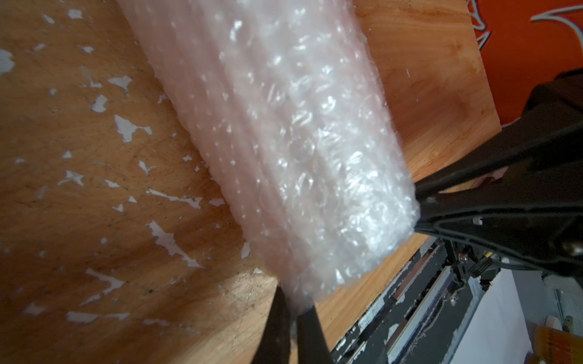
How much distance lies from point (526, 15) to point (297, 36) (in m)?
0.624

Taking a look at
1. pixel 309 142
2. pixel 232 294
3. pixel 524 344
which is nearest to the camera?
pixel 309 142

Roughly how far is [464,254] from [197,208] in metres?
0.317

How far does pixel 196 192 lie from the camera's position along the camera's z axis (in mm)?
121

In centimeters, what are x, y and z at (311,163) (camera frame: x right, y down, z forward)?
(0.5, -0.4, 6.3)

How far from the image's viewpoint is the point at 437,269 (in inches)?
9.79

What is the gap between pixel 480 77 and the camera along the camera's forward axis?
1.266 ft

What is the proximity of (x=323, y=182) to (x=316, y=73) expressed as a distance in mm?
31

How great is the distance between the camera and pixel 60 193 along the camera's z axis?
9.3 cm

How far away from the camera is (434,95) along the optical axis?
285mm

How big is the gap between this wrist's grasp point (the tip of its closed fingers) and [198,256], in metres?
0.060

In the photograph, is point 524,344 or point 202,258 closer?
point 202,258

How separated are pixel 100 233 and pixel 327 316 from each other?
15.4 centimetres

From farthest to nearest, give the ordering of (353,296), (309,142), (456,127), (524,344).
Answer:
(524,344)
(456,127)
(353,296)
(309,142)

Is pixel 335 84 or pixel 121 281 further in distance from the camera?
pixel 121 281

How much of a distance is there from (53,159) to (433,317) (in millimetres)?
339

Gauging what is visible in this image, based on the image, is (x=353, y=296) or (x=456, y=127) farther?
(x=456, y=127)

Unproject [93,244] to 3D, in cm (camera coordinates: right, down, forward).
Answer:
(-9.5, 3.0, 9.6)

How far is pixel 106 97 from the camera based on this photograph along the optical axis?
104mm

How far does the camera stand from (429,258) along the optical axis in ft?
0.793

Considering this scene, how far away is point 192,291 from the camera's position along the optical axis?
0.375 feet

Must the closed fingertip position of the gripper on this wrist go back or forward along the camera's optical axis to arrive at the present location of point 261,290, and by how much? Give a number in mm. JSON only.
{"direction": "forward", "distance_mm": 38}

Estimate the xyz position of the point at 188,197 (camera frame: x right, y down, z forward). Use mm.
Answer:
(-62, 12, 118)

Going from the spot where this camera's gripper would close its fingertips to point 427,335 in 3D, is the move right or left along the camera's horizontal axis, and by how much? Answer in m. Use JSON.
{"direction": "right", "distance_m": 0.144}

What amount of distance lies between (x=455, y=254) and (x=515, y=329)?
9.48 inches

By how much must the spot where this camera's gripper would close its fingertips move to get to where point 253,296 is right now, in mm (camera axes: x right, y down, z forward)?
(-27, 22, 36)

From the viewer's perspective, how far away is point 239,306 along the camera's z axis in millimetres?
126
